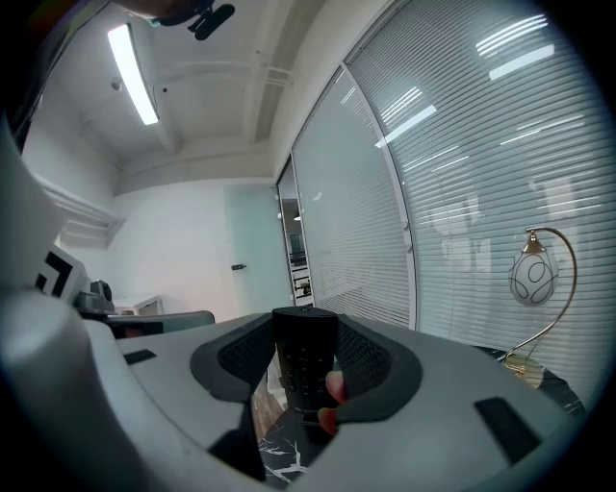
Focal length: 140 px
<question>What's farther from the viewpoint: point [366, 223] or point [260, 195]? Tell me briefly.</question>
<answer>I think point [260, 195].</answer>
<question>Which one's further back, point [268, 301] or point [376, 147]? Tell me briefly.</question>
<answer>Point [268, 301] is more distant.</answer>
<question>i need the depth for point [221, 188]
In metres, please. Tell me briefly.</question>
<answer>The camera is 2.07 m from point [221, 188].</answer>
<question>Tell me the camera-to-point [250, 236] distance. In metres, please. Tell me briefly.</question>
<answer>Somewhere near 2.19 m.</answer>
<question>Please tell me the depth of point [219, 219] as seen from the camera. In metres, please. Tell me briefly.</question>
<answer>Roughly 2.02 m.</answer>
